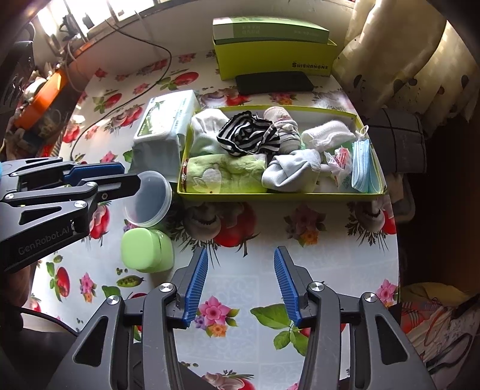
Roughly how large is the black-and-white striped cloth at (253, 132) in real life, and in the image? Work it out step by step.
True size ≈ 7.9 cm
Edge pixels: (217, 135), (278, 131)
Apparent size = √((278 - 217)² + (135 - 131)²) = 61 px
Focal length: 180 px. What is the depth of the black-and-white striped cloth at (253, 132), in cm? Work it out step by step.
Distance = focal length · true size / apparent size = 180 · 7.9 / 61 = 23.3 cm
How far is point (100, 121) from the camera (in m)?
0.366
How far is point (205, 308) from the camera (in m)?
0.207
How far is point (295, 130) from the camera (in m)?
0.245
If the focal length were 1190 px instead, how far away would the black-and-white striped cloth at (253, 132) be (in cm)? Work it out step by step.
Distance = focal length · true size / apparent size = 1190 · 7.9 / 61 = 154.1 cm
